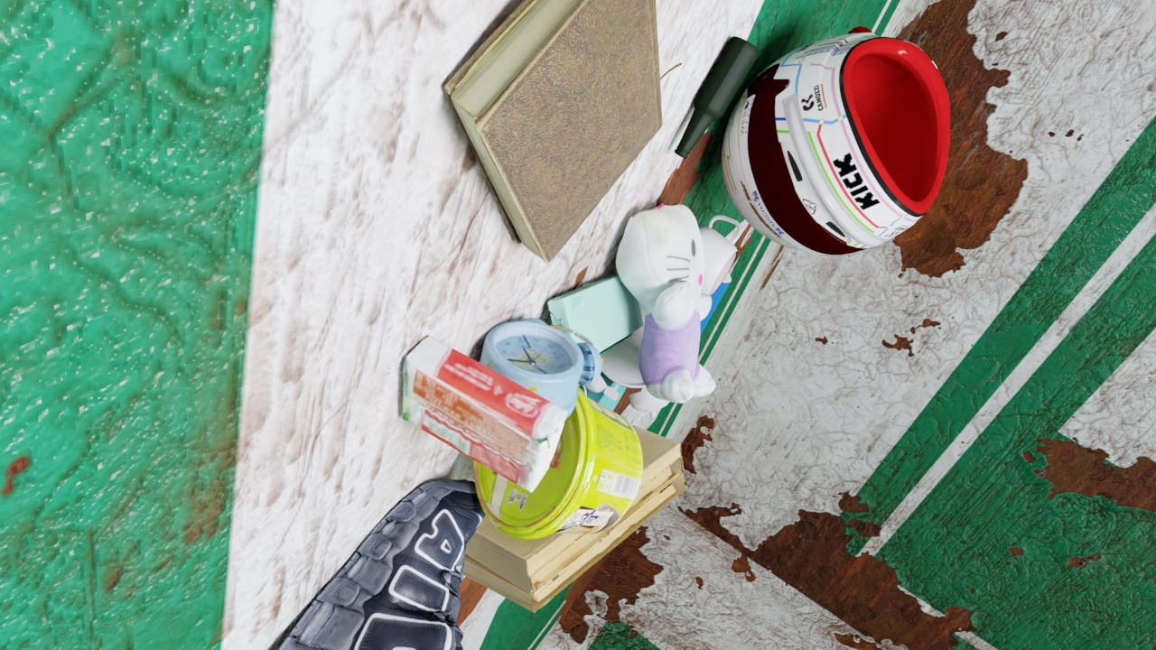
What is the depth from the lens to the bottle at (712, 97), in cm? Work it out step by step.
Edges: (746, 41), (680, 156)
Real size parallel to the image plane ≈ 13.0 cm
Size in pixels = √((746 - 680)² + (156 - 41)²) = 133 px
Focal length ≈ 830 px
Distance = focal length × real size / size in pixels = 830 × 13.0 / 133 = 81.1 cm
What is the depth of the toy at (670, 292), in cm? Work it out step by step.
Edges: (654, 207), (676, 403)
Real size parallel to the image plane ≈ 20.7 cm
Size in pixels = √((676 - 654)² + (403 - 207)²) = 197 px
Distance = focal length × real size / size in pixels = 830 × 20.7 / 197 = 87.2 cm
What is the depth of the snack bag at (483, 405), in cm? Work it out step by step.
Edges: (401, 365), (554, 454)
Real size parallel to the image plane ≈ 12.4 cm
Size in pixels = √((554 - 401)² + (454 - 365)²) = 177 px
Distance = focal length × real size / size in pixels = 830 × 12.4 / 177 = 58.1 cm
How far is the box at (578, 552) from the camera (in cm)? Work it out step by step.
Edges: (483, 586), (667, 439)
Real size parallel to the image plane ≈ 26.0 cm
Size in pixels = √((667 - 483)² + (586 - 439)²) = 236 px
Distance = focal length × real size / size in pixels = 830 × 26.0 / 236 = 91.4 cm
